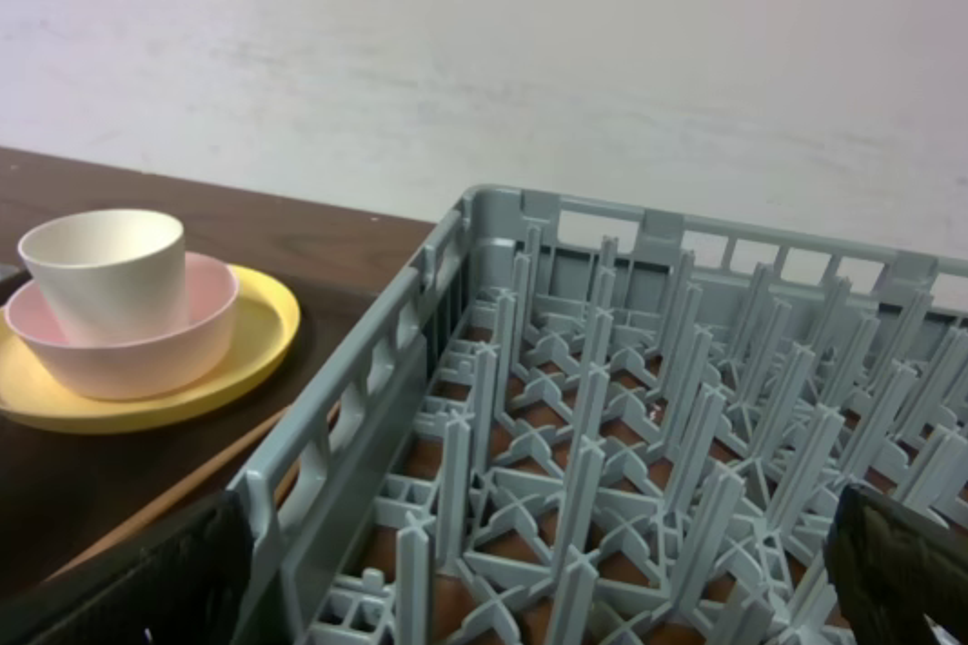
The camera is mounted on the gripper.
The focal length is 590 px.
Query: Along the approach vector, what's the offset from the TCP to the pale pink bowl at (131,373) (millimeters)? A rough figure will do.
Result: 209 millimeters
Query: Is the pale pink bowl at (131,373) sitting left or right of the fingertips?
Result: left
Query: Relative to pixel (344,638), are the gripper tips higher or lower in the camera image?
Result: higher
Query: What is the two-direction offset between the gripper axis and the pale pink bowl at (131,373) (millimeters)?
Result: 221 millimeters left, then 88 millimeters down
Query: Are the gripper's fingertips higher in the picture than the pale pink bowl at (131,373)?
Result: no
